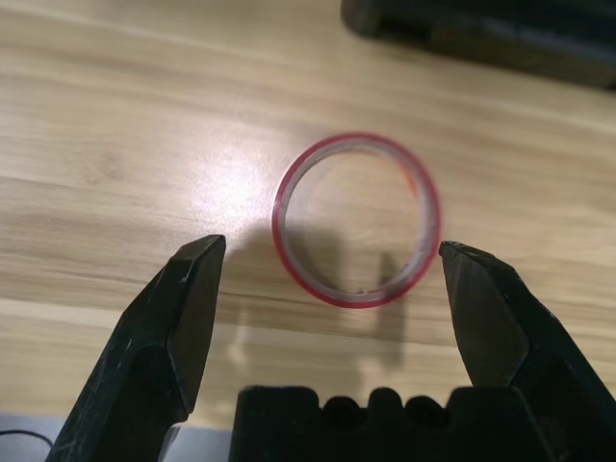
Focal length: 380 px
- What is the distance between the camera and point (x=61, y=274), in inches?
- Around 7.5 inches.
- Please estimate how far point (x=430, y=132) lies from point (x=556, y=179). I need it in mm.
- Around 87 millimeters.
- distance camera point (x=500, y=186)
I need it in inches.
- Around 8.8 inches.
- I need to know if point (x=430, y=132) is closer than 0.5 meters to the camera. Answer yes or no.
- Yes.
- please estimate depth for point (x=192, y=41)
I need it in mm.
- Around 198 millimeters.
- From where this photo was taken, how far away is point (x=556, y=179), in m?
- Around 0.229 meters.
